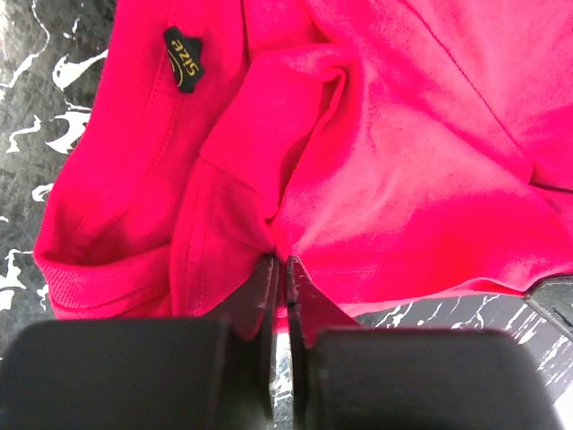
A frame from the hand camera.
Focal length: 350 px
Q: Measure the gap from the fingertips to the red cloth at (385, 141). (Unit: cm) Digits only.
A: 6.7
